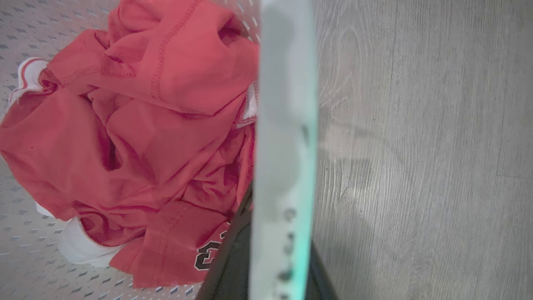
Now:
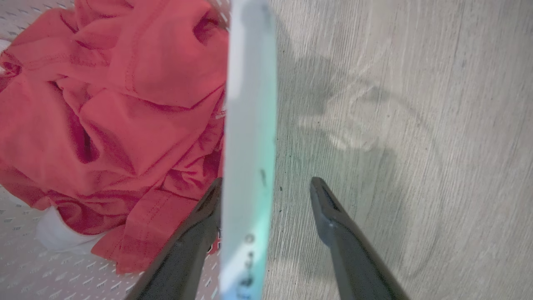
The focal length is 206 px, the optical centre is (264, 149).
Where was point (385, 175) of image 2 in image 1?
[358, 151]
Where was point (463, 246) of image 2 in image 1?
[418, 197]
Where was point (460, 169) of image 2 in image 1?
[406, 145]
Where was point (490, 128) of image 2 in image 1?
[421, 119]
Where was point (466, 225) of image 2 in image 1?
[417, 182]
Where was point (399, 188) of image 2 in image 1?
[368, 159]
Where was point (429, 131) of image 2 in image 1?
[382, 122]
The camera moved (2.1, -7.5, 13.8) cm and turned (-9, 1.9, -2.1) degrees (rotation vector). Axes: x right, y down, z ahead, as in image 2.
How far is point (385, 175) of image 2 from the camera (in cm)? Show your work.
Same point in image 1: (358, 151)
Lens distortion: small
Without the rotation = (358, 151) rotated by (9, -1.9, 2.1) degrees = (351, 122)
Parallax in y = 122 − 175 = -53 px
Pixels from centre = 122 − 149 = -27 px
Depth = (focal length × move down − pixels from centre × move ahead) ÷ parallax = (206 × (-7.5) − (-27) × 13.8) ÷ (-53) = (-1545 − (-372.6)) ÷ (-53) = -1172.4 ÷ (-53) = 22.1 cm
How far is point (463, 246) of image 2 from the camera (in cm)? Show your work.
Same point in image 1: (418, 197)
Lens distortion: too large to triangulate
Depth by eye ≈ 22.2 cm
